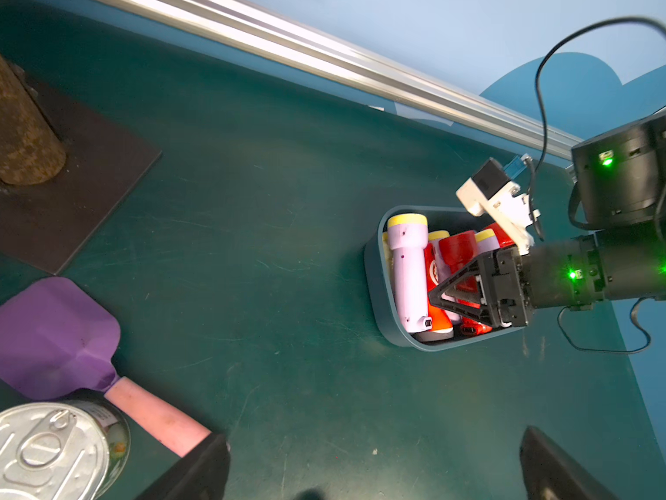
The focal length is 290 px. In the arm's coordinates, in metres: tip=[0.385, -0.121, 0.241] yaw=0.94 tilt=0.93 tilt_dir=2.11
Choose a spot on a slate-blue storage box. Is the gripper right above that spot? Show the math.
Slate-blue storage box: at (373, 297)
Going straight down, the gripper lands at: (266, 396)
Offset right in the image: about 0.108 m
Offset up in the image: about 0.100 m
Image right, in the arm's axes = (cos(yaw), sin(yaw)) = (cos(0.94), sin(0.94)) = (0.590, 0.808)
Image up, in the arm's axes = (-sin(yaw), cos(yaw)) = (-0.808, 0.590)
Move = offset right * image right + offset up * image up = 0.108 * (0.590, 0.808) + 0.100 * (-0.808, 0.590) = (-0.017, 0.146) m
New position = tip + move = (0.385, -0.121) + (-0.017, 0.146) = (0.368, 0.025) m
Length of the move = sqrt((-0.017)^2 + 0.146^2) = 0.147 m
Lined up (within 0.02 m)? 0.147 >= 0.02, so no
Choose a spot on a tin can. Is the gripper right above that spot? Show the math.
Tin can: at (34, 454)
Going straight down, the gripper lands at: (266, 396)
Offset right in the image: about -0.138 m
Offset up in the image: about -0.025 m
Image right, in the arm's axes = (cos(yaw), sin(yaw)) = (cos(0.94), sin(0.94)) = (0.590, 0.808)
Image up, in the arm's axes = (-sin(yaw), cos(yaw)) = (-0.808, 0.590)
Move = offset right * image right + offset up * image up = -0.138 * (0.590, 0.808) + (-0.025) * (-0.808, 0.590) = (-0.061, -0.126) m
New position = tip + move = (0.385, -0.121) + (-0.061, -0.126) = (0.324, -0.247) m
Length of the move = sqrt((-0.061)^2 + (-0.126)^2) = 0.140 m
Lined up (within 0.02 m)? 0.140 >= 0.02, so no
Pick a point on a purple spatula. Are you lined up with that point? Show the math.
Purple spatula: at (47, 333)
Going straight down, the gripper lands at: (266, 396)
Offset right in the image: about -0.164 m
Offset up in the image: about 0.045 m
Image right, in the arm's axes = (cos(yaw), sin(yaw)) = (cos(0.94), sin(0.94)) = (0.590, 0.808)
Image up, in the arm's axes = (-sin(yaw), cos(yaw)) = (-0.808, 0.590)
Move = offset right * image right + offset up * image up = -0.164 * (0.590, 0.808) + 0.045 * (-0.808, 0.590) = (-0.133, -0.106) m
New position = tip + move = (0.385, -0.121) + (-0.133, -0.106) = (0.252, -0.227) m
Length of the move = sqrt((-0.133)^2 + (-0.106)^2) = 0.170 m
Lined up (within 0.02 m)? 0.170 >= 0.02, so no
